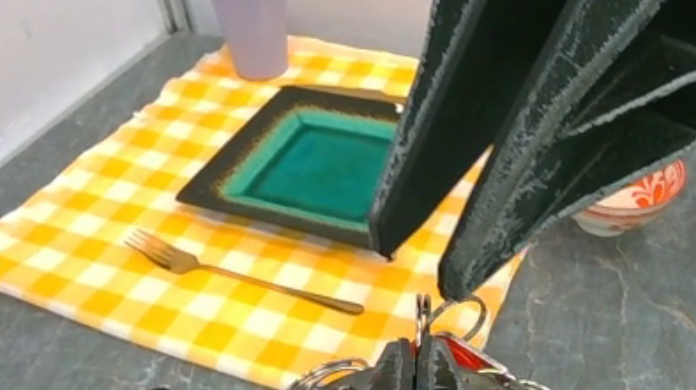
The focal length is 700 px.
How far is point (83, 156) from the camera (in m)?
0.690
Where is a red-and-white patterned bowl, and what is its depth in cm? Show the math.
Position in the image: (640, 202)
Edges: (587, 231), (686, 176)
Size in pixels = sqrt((686 - 587)^2 + (231 - 176)^2) = 113 px
Real size ≈ 9.0 cm
Depth = focal length * real size / size in pixels = 700 * 9.0 / 113 = 55.8 cm
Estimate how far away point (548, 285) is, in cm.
55.9
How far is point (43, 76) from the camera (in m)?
0.751
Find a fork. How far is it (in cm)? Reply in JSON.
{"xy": [165, 255], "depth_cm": 58.3}
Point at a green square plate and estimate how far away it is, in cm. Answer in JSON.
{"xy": [302, 166], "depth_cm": 65.5}
